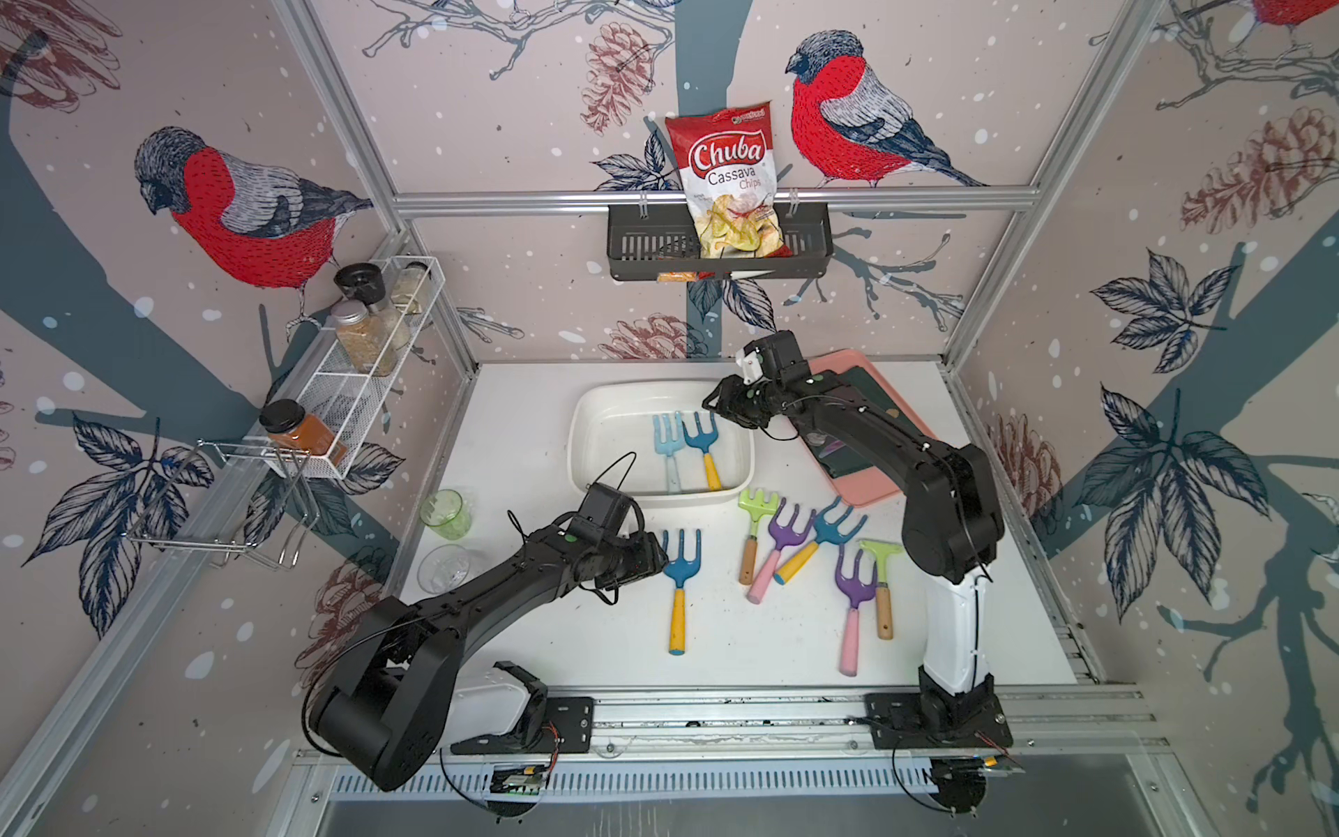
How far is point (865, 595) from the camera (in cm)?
88.0
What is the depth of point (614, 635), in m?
0.84
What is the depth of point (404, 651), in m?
0.47
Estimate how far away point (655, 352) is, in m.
1.26
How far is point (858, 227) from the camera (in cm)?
104.6
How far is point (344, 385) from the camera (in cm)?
77.3
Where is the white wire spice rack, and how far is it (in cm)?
(321, 429), 64.7 cm
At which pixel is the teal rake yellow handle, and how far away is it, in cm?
(825, 533), 94.2 cm
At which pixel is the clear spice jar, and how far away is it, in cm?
(409, 287), 86.6 cm
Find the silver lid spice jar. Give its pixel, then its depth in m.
(363, 338), 0.728 m
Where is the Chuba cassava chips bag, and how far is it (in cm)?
(727, 162), 82.7 cm
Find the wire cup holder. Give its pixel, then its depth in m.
(231, 501), 0.589 m
